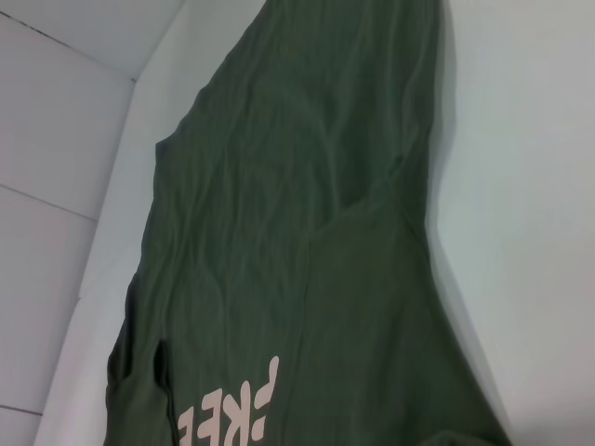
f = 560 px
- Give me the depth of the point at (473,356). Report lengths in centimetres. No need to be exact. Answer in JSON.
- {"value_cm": 25}
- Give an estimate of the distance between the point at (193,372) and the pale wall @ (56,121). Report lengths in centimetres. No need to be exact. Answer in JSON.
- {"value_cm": 91}
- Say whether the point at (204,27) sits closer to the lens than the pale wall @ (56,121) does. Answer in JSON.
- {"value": true}
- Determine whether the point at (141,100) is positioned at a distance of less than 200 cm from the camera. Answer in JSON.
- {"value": true}
